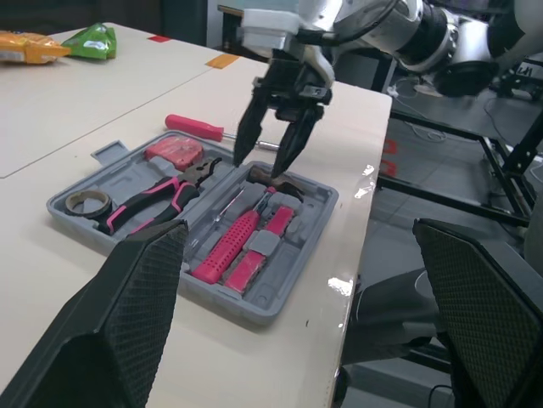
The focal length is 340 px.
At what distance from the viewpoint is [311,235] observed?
32.4 cm

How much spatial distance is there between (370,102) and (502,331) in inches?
27.01

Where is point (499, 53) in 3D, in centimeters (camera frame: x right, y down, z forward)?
(24.1, -15.8, 35.1)

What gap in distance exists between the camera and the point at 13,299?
9.63 inches

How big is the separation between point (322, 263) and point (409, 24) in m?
0.25

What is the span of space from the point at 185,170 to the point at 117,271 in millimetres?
341

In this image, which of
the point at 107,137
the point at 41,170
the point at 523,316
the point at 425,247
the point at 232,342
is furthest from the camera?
the point at 107,137

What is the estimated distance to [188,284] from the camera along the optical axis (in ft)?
0.87

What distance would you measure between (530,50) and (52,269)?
19.36 inches

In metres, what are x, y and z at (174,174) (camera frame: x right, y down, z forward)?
(-0.111, -0.032, 0.381)

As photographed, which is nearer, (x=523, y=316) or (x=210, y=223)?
(x=523, y=316)

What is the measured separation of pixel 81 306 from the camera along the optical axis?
0.197ft

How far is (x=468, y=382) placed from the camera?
0.07 metres

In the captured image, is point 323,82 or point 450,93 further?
point 450,93

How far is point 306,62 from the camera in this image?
303 mm

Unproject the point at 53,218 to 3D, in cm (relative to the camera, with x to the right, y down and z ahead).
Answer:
(-20.5, 1.5, 31.1)

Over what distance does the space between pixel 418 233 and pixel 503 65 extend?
0.37 metres

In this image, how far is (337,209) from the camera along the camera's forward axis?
15.20 inches

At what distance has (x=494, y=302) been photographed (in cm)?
6.8

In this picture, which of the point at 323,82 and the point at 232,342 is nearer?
the point at 232,342

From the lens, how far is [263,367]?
0.757 ft

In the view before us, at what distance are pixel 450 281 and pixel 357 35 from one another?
27.0 centimetres

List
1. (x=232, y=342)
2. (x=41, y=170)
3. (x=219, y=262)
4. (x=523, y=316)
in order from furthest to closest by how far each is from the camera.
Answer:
(x=41, y=170) → (x=219, y=262) → (x=232, y=342) → (x=523, y=316)
